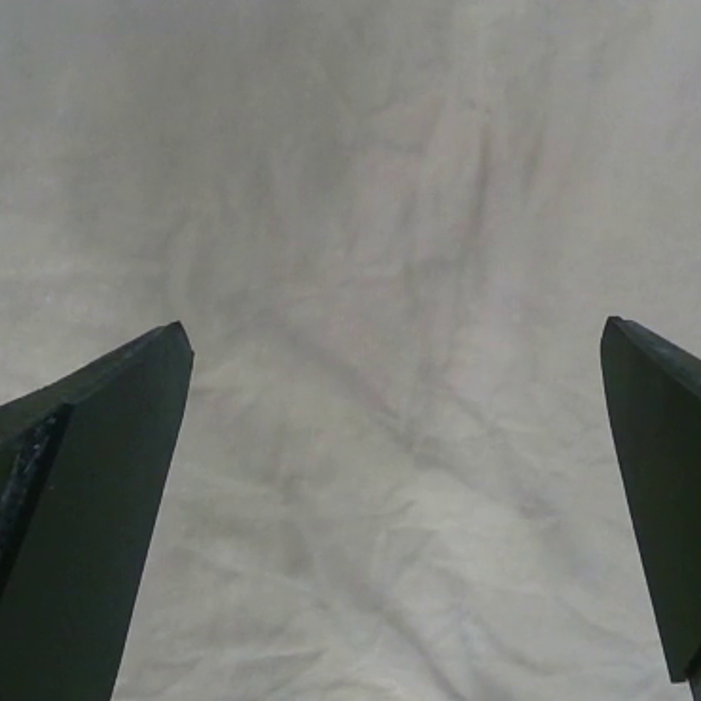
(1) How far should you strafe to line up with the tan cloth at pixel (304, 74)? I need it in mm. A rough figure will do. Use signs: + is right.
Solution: -29
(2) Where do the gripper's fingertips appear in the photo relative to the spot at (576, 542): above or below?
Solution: above
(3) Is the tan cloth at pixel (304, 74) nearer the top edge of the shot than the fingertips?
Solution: yes
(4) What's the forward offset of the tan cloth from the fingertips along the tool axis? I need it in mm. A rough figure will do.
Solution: 111
